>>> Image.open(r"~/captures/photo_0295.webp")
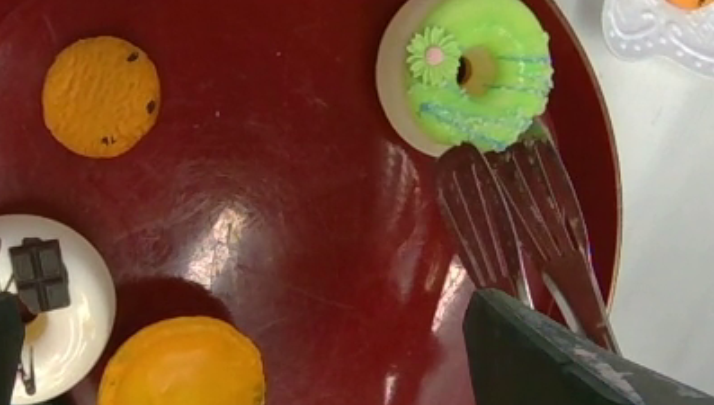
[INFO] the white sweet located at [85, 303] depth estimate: 25.6cm
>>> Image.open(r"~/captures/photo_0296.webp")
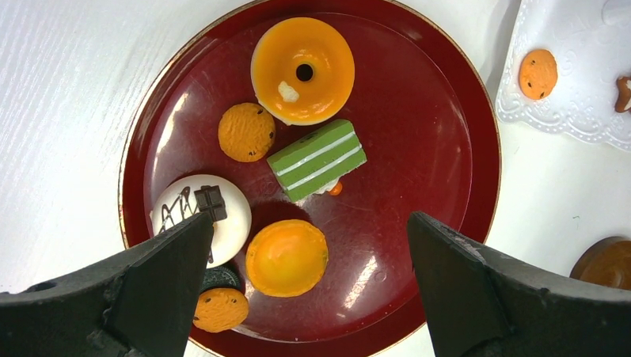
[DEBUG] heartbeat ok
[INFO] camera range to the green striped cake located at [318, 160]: 24.3cm
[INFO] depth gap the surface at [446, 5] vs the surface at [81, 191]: 4.1cm
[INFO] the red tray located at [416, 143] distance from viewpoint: 29.3cm
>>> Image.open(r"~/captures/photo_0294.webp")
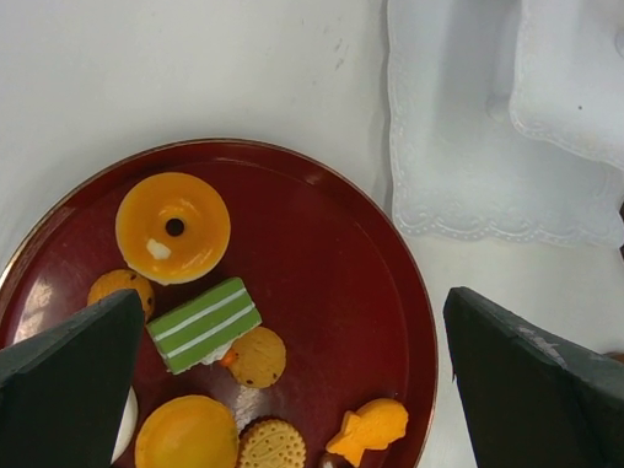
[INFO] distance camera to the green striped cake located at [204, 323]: 33.0cm
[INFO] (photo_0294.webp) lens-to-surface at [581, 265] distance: 49.4cm
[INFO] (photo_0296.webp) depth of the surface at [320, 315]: 30.8cm
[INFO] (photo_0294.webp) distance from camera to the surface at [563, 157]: 48.8cm
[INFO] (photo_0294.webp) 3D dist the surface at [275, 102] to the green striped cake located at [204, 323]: 17.3cm
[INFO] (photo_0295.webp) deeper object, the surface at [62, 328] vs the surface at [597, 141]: The surface at [597, 141]
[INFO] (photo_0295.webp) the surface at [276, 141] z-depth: 30.4cm
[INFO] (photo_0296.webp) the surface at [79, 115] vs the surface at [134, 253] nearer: The surface at [134, 253]
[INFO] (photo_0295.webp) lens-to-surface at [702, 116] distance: 39.1cm
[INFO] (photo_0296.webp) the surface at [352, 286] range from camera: 31.0cm
